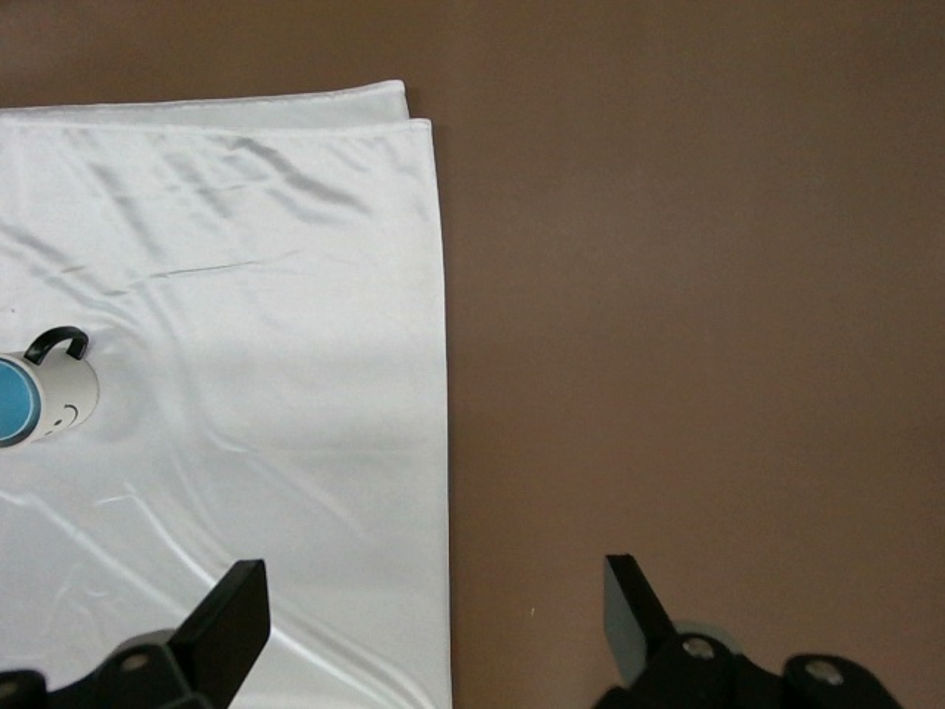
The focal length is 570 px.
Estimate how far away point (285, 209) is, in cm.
58.7
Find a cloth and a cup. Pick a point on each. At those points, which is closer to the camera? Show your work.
Cloth: pixel (266, 266), depth: about 59.5 cm
Cup: pixel (12, 402), depth: about 52.1 cm
Depths: 52.1 < 59.5
Answer: cup
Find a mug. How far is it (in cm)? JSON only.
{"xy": [62, 398], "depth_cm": 56.7}
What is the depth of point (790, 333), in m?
0.596
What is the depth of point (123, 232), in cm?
59.2
